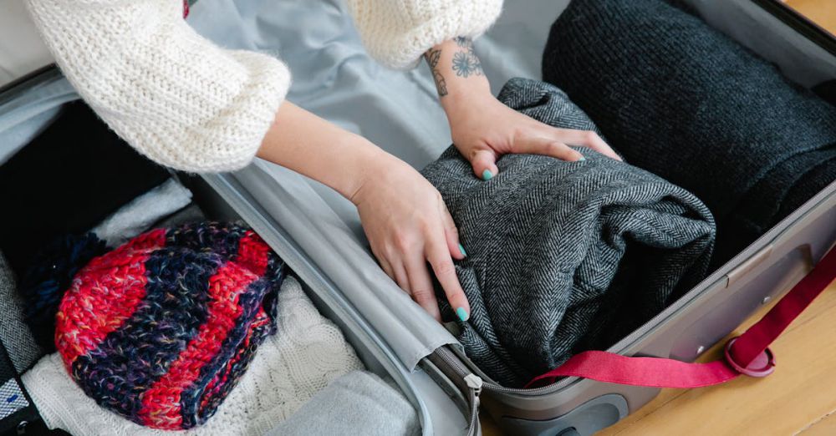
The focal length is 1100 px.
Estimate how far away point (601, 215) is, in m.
0.94
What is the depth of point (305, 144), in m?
0.97
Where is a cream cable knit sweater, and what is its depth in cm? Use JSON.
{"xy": [246, 403], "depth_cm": 99.0}
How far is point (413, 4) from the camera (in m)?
0.95
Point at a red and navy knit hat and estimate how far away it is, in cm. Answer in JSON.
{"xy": [169, 321], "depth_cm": 99.8}
